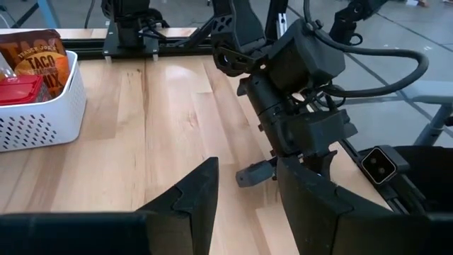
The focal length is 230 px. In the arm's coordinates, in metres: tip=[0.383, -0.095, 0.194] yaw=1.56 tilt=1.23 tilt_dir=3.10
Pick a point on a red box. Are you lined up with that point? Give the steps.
Red box: at (24, 88)
Where the gripper would land if lowered vertically: below the image
Error right in the image ≈ -0.280 m
Error up in the image ≈ 0.198 m
Image right, in the arm's axes = (cos(yaw), sin(yaw)) = (cos(1.56), sin(1.56)) = (0.011, 1.000)
Image up, in the arm's axes = (-sin(yaw), cos(yaw)) = (-1.000, 0.011)
Move = error right * image right + error up * image up = -0.280 * (0.011, 1.000) + 0.198 * (-1.000, 0.011) = (-0.201, -0.278) m
Goal = tip + move = (0.383, -0.095) + (-0.201, -0.278) = (0.182, -0.373) m
Distance to move = sqrt((-0.201)^2 + (-0.278)^2) = 0.343 m
Lined up (within 0.02 m)? 0.343 >= 0.02, so no
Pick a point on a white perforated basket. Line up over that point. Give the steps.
White perforated basket: at (39, 124)
Where the gripper would land if lowered vertically: below the image
Error right in the image ≈ -0.259 m
Error up in the image ≈ 0.170 m
Image right, in the arm's axes = (cos(yaw), sin(yaw)) = (cos(1.56), sin(1.56)) = (0.011, 1.000)
Image up, in the arm's axes = (-sin(yaw), cos(yaw)) = (-1.000, 0.011)
Move = error right * image right + error up * image up = -0.259 * (0.011, 1.000) + 0.170 * (-1.000, 0.011) = (-0.173, -0.257) m
Goal = tip + move = (0.383, -0.095) + (-0.173, -0.257) = (0.210, -0.352) m
Distance to move = sqrt((-0.173)^2 + (-0.257)^2) = 0.310 m
Lined up before the move (within 0.02 m)? 0.310 >= 0.02, so no
